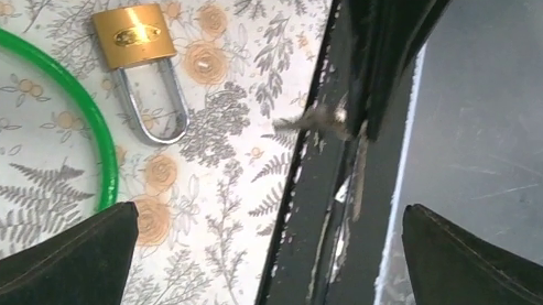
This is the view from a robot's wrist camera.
Question: If the gripper moved right, as seen from its wrist camera, would that carry it toward the brass padlock?
Answer: no

Question: If the brass padlock must end up exactly halfway across the photo, which way does it travel, left or right?
Answer: right

